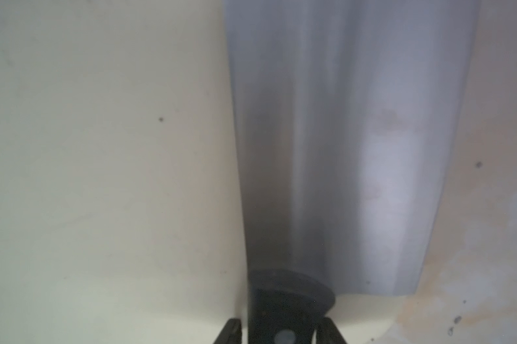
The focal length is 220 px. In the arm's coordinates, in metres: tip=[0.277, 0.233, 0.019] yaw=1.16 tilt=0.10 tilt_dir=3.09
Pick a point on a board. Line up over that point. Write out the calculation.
Board: at (103, 158)
Going straight down, the gripper lands at: (280, 315)
Gap right in the image ≈ -0.057 m
Gap up in the image ≈ 0.064 m
Image right, in the arm's axes = (cos(yaw), sin(yaw)) = (cos(1.16), sin(1.16)) = (0.399, 0.917)
Image up, in the arm's axes = (-sin(yaw), cos(yaw)) = (-0.917, 0.399)
Move = gap right · image right + gap up · image up = -0.057 · (0.399, 0.917) + 0.064 · (-0.917, 0.399) = (-0.081, -0.027) m
New position = tip + move = (0.277, 0.233) + (-0.081, -0.027) = (0.196, 0.206) m
Length of the move = √((-0.081)² + (-0.027)²) = 0.085 m
Lined up already (within 0.02 m)? 0.085 ≥ 0.02, so no
